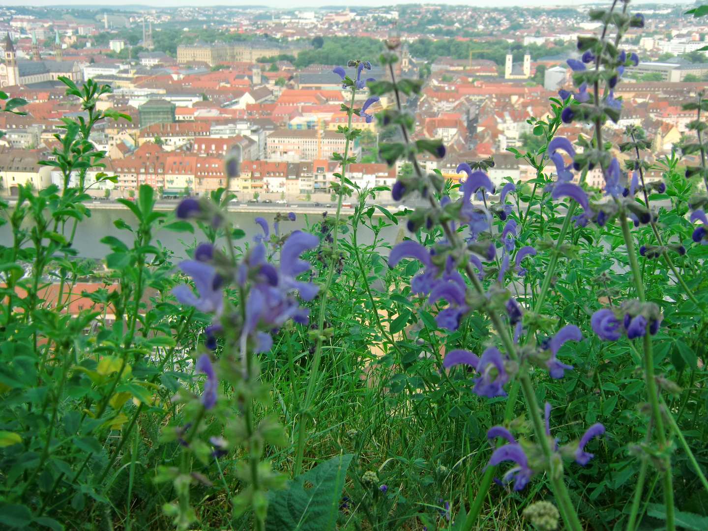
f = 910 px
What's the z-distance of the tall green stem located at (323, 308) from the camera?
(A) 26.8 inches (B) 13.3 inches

A

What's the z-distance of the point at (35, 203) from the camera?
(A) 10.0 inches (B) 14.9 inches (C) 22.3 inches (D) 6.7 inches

C

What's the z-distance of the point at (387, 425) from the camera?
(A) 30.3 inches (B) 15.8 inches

A

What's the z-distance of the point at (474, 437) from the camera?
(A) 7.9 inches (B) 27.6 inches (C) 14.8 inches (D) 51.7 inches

B

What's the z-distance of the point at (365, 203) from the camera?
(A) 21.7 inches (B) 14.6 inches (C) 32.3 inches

C

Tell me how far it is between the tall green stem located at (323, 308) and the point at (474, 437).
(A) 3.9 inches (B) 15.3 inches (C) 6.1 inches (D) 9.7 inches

C

